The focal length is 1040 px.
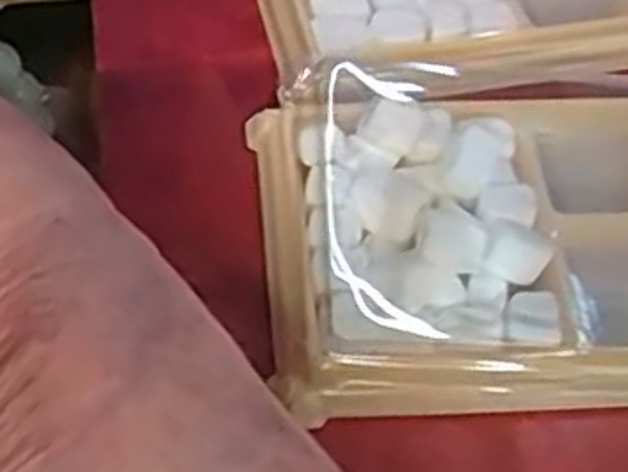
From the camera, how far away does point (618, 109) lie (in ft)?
0.85

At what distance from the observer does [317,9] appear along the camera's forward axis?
0.887ft

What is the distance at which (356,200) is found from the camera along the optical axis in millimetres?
236

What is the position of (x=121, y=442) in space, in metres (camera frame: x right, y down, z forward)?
(-0.026, 0.027, 0.138)

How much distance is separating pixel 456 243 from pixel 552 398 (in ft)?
0.12

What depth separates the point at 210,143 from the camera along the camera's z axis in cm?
25.7

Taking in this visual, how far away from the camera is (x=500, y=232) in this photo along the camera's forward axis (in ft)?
0.76

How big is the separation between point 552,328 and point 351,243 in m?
0.05

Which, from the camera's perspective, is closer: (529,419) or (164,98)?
(529,419)

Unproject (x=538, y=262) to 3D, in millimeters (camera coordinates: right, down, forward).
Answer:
(49, 6, 233)

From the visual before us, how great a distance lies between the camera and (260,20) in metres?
0.28

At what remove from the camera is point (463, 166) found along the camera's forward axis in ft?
0.80

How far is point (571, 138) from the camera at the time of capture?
0.26m

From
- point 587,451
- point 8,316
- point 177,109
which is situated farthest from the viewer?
point 177,109

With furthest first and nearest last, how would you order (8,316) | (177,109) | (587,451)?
(177,109), (587,451), (8,316)

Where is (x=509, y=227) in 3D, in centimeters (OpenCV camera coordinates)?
(4.3, -0.2, 23.4)

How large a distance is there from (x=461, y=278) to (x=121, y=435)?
0.11 m

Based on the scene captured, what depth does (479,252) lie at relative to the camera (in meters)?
0.23

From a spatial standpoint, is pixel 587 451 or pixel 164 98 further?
pixel 164 98

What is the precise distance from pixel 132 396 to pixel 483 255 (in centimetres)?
10.8

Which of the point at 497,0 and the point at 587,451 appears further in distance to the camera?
the point at 497,0

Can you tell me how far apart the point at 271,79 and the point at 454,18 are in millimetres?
50
